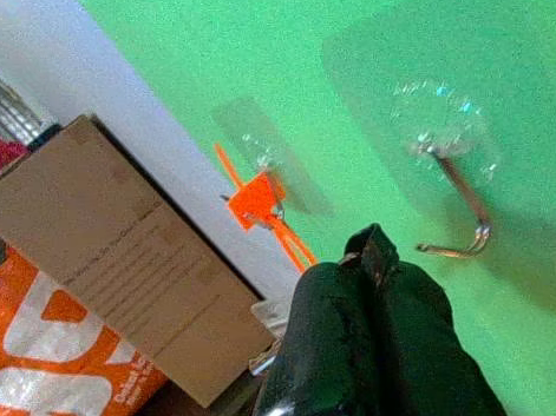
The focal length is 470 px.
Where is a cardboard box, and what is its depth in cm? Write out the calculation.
Pixel: (72, 205)
Edges: (22, 158), (239, 375)
Size in pixels = √((239 − 22)² + (375 − 158)²) = 307 px
True size ≈ 38.2 cm
Distance from the camera = focal length × true size / size in pixels = 470 × 38.2 / 307 = 58.5 cm
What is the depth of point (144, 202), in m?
0.58
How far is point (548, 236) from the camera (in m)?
0.09
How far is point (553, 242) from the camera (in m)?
0.09
